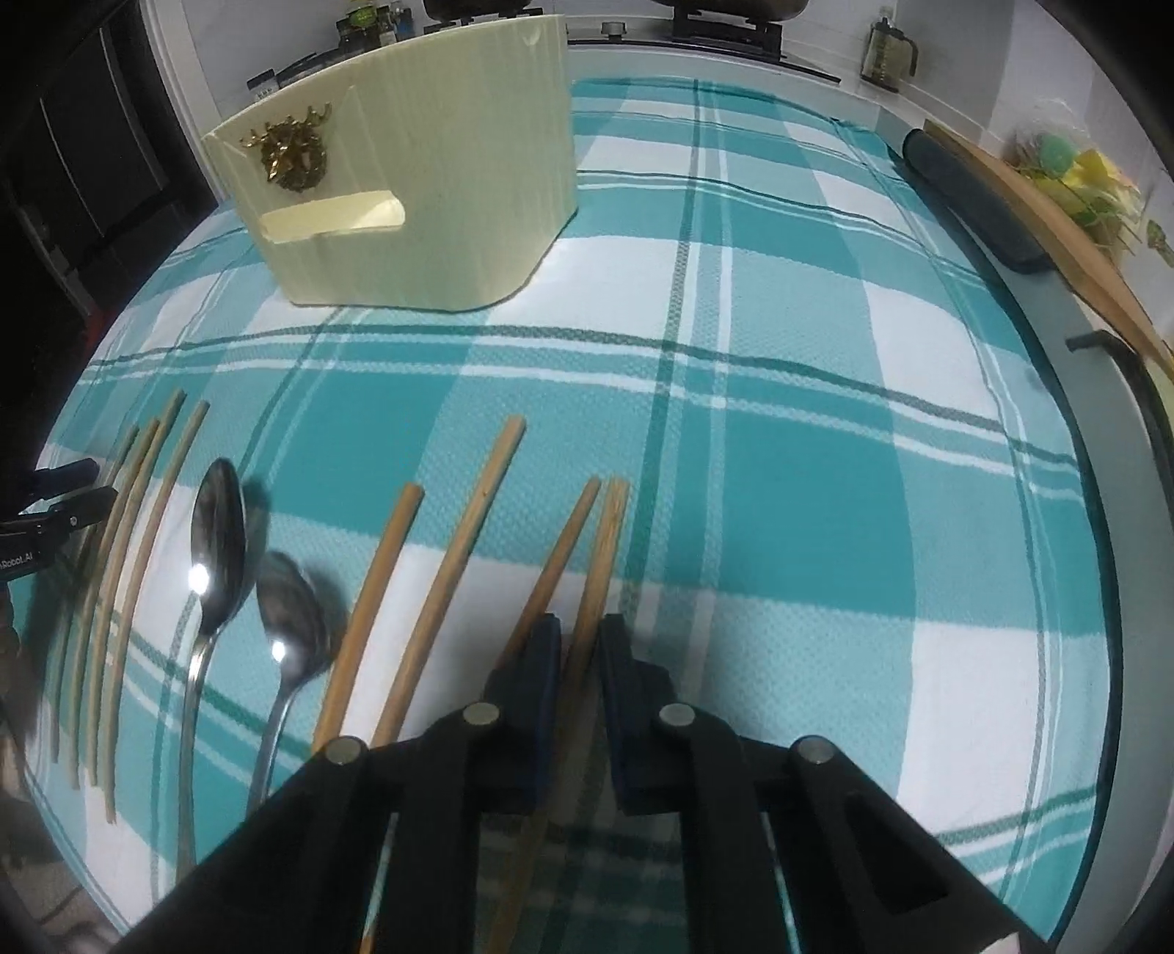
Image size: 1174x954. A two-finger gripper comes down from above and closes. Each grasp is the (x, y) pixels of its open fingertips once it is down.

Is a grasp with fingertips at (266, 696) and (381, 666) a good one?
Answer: No

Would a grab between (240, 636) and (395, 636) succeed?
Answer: Yes

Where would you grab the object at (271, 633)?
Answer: [[258, 619], [367, 629]]

